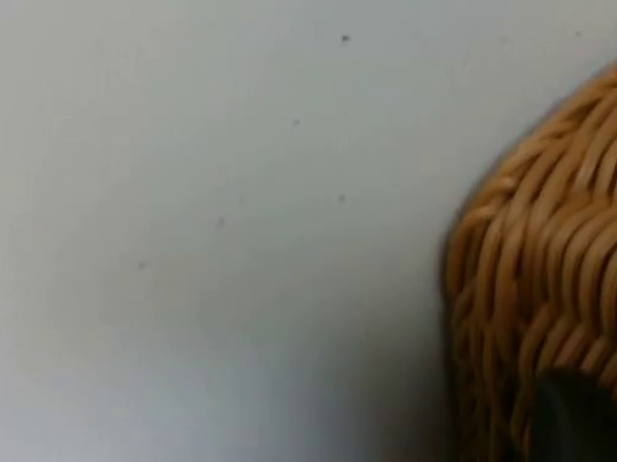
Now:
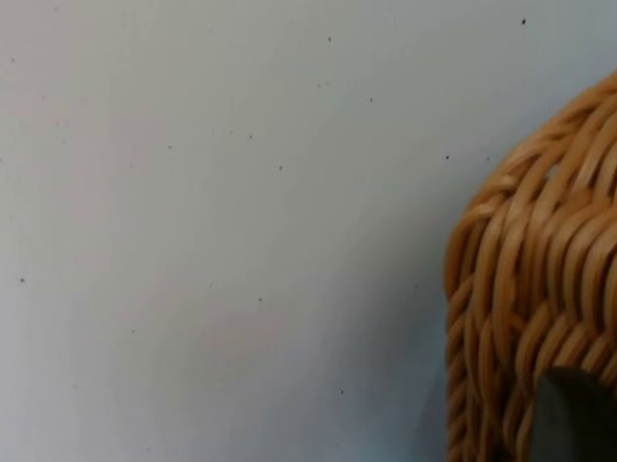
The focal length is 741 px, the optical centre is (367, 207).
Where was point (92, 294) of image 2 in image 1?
[410, 211]
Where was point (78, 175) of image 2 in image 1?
[417, 60]
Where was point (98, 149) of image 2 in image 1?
[441, 28]
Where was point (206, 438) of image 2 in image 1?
hidden
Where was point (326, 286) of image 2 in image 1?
hidden
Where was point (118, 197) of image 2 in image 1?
[450, 92]
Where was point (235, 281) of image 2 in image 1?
hidden
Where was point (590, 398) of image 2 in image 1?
on the gripper
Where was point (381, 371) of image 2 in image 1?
out of view
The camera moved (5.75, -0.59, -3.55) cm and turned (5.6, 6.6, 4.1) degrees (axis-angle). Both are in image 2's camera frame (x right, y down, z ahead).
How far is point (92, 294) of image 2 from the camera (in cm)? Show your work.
Same point in image 1: (410, 211)
Lens distortion: small
Corrected for the turn = (410, 211) rotated by (-5.6, -6.6, -4.1) degrees = (327, 284)
Disparity in x = 327 − 92 = 235 px
Pixels from centre = 327 − 367 = -40 px
Depth = (focal length × move right − pixels from centre × move ahead) / disparity = (741 × 5.75 − (-40) × (-3.55)) / 235 = (4260.75 − 142) / 235 = 4118.75 / 235 = 17.5 cm
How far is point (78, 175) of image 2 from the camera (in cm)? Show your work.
Same point in image 1: (417, 60)
Lens distortion: small
Corrected for the turn = (417, 60) rotated by (-5.6, -6.6, -4.1) degrees = (324, 134)
Disparity in x = 324 − 78 = 246 px
Pixels from centre = 324 − 367 = -43 px
Depth = (focal length × move right − pixels from centre × move ahead) / disparity = (741 × 5.75 − (-43) × (-3.55)) / 246 = (4260.75 − 152.65) / 246 = 4108.1 / 246 = 16.7 cm
